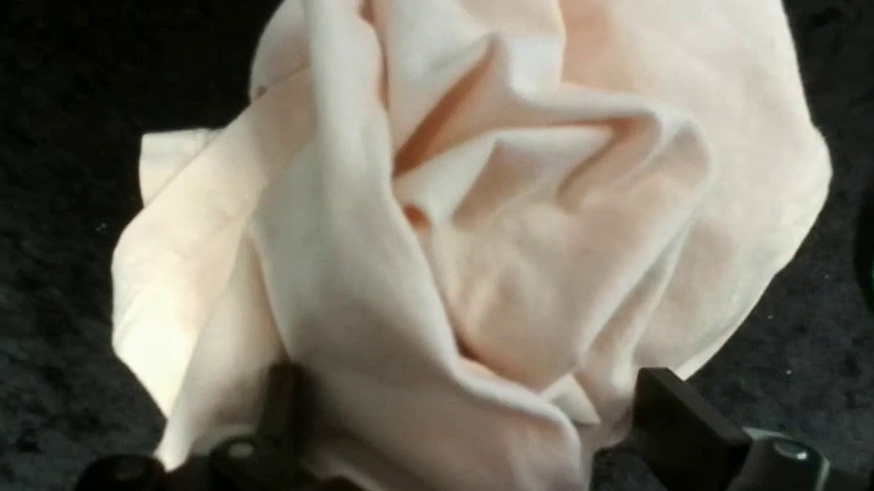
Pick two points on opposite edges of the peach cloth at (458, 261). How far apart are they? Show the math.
True size ≈ 18.3 cm
Opposite edges: (114, 261), (787, 261)
Size in the image = 787 - 114 = 673 px
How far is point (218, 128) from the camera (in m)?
0.191
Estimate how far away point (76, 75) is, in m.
0.189
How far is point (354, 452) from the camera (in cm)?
14.6
